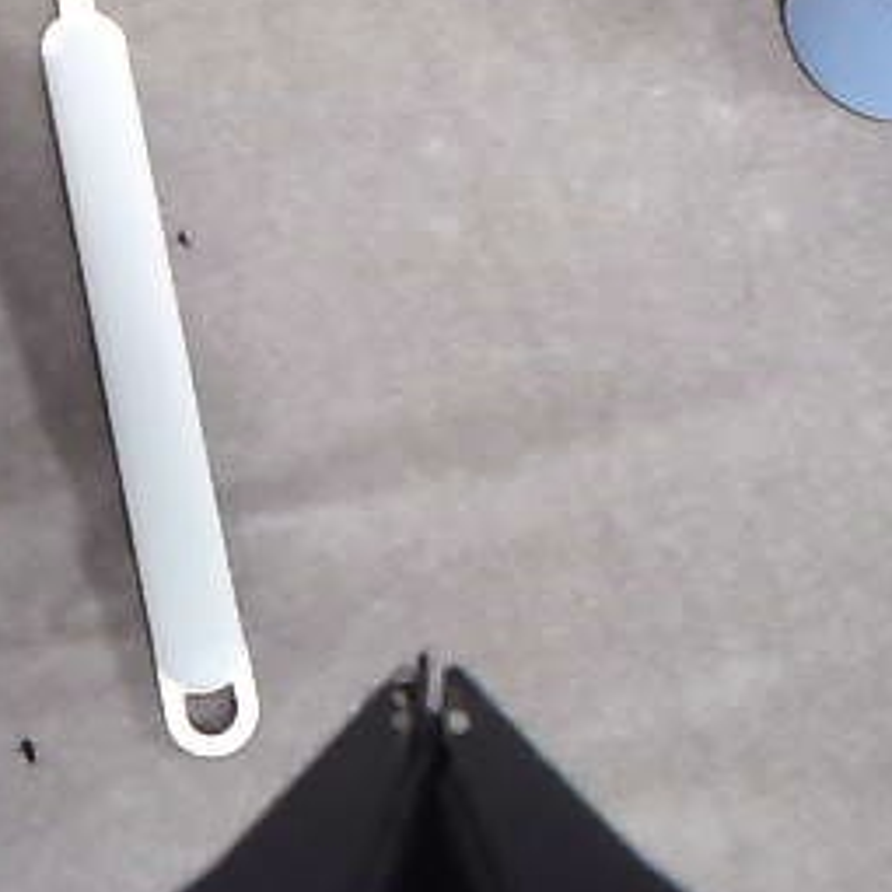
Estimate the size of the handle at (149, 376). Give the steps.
Physical size ≈ 16.8 cm
Endpoints: (81, 8), (219, 755)
Apparent size = √((219 - 81)² + (755 - 8)²) = 760 px
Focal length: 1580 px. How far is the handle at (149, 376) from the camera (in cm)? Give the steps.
Depth = focal length · physical size / apparent size = 1580 · 16.8 / 760 = 34.9 cm
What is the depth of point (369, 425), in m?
0.366
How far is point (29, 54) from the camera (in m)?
0.380
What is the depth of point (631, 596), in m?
0.367
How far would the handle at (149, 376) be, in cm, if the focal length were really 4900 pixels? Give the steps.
Depth = focal length · physical size / apparent size = 4900 · 16.8 / 760 = 108.3 cm
